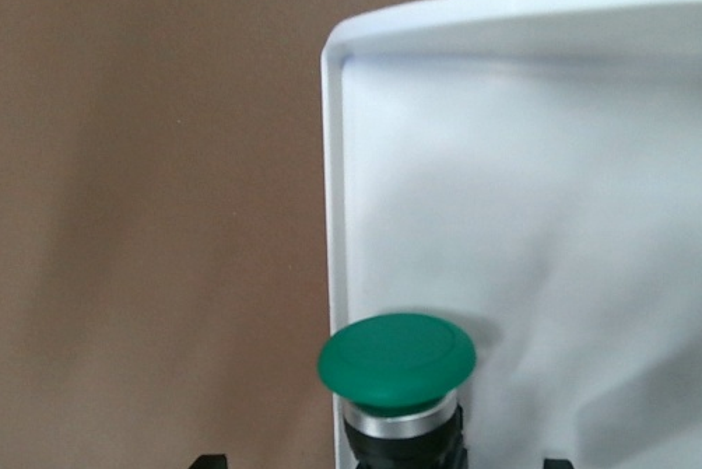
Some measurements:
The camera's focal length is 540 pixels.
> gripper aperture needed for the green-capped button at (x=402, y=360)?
About 4.1cm.
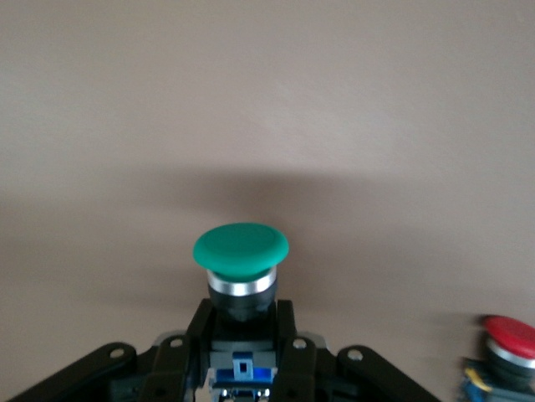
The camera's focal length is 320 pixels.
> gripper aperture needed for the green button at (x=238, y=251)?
About 4.0cm.
